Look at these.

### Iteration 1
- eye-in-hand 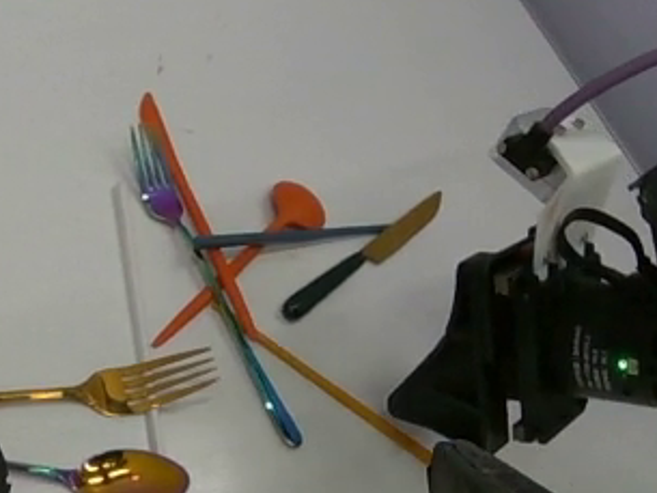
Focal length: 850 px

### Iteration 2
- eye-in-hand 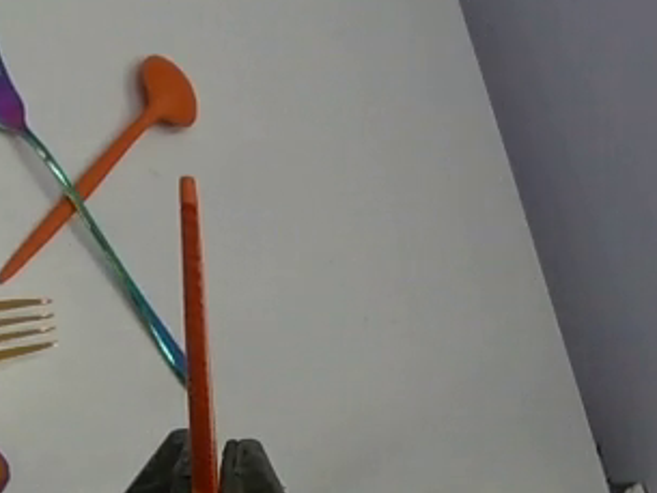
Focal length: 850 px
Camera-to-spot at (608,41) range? The camera is 787 millimeters from the spot at (608,41).
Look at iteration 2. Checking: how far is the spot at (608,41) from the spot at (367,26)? Looks like 256 millimeters.
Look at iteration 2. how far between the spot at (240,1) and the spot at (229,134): roughly 98 millimeters
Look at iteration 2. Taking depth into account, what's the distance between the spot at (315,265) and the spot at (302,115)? 102 millimeters
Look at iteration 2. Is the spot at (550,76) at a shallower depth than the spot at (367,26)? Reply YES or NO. NO.
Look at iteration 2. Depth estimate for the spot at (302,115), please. Close to 556 millimeters.
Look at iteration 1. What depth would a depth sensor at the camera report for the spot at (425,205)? Estimated at 632 millimeters.
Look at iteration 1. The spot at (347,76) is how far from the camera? The spot at (347,76) sits about 676 millimeters away.
